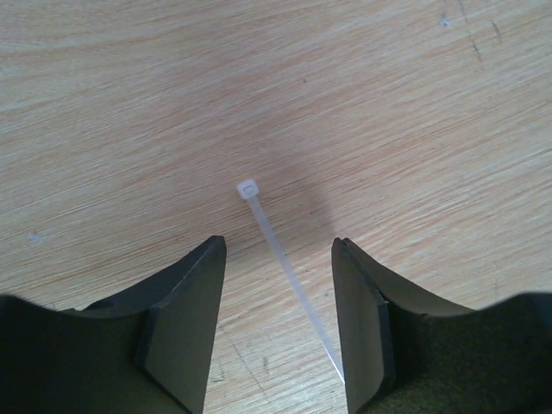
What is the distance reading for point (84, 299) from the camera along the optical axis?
0.153 m

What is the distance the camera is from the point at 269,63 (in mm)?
147

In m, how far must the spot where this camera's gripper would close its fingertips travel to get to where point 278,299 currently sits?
0.029

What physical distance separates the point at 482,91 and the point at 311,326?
0.137 meters

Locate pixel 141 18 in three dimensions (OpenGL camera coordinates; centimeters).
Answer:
(-5.7, 7.9, -14.0)

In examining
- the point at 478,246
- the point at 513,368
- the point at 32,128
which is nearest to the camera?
the point at 513,368

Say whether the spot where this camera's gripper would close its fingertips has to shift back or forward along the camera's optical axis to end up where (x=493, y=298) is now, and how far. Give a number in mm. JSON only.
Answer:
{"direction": "forward", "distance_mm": 19}

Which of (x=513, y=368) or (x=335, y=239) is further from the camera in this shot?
(x=335, y=239)

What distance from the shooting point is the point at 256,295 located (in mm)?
159

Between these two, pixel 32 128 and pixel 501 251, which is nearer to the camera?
pixel 32 128

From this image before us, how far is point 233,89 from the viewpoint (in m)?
0.147

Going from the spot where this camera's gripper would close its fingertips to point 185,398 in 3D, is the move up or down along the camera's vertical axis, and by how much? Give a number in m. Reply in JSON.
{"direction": "down", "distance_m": 0.032}

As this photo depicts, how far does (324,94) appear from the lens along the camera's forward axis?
0.150 meters

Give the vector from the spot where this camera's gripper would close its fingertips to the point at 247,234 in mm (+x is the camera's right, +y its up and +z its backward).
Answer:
(-7, 6, -5)

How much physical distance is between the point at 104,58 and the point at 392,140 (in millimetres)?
130

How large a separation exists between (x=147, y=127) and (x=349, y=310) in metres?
0.111

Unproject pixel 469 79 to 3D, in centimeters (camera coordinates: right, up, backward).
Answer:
(8.9, 5.9, -15.5)

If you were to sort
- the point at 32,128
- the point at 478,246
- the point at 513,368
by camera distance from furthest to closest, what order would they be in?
the point at 478,246
the point at 32,128
the point at 513,368

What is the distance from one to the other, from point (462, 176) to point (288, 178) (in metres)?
0.084

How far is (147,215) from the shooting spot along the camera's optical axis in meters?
0.150

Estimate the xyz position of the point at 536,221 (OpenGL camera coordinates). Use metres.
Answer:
(0.129, -0.007, -0.166)

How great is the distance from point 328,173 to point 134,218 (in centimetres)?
9.0

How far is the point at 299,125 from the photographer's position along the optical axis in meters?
0.151

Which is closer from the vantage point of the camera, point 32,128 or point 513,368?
point 513,368

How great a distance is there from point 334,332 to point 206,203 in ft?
0.287

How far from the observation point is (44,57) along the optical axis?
13.9 centimetres

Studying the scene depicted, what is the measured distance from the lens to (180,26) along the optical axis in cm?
14.2
